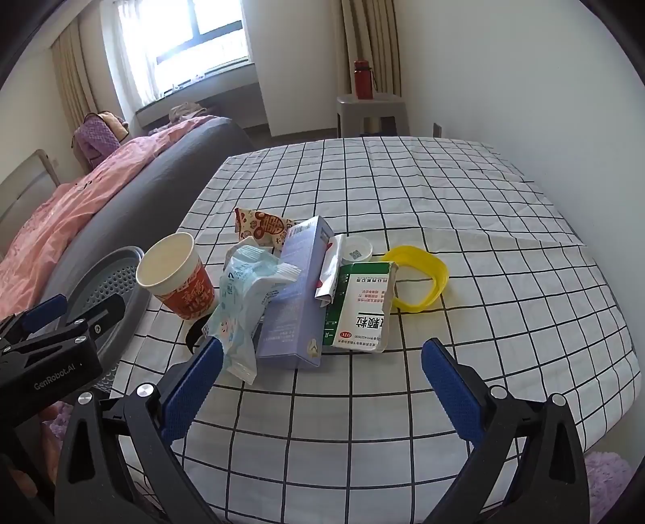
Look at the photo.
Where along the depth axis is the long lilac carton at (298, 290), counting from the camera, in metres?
~0.20 metres
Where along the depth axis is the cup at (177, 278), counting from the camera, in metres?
~0.19 metres
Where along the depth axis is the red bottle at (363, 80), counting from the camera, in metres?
~0.81 metres
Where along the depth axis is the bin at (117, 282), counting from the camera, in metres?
~0.37 metres
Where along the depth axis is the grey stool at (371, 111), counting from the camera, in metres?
~0.84 metres
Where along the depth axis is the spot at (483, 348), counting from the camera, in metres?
~0.19 metres
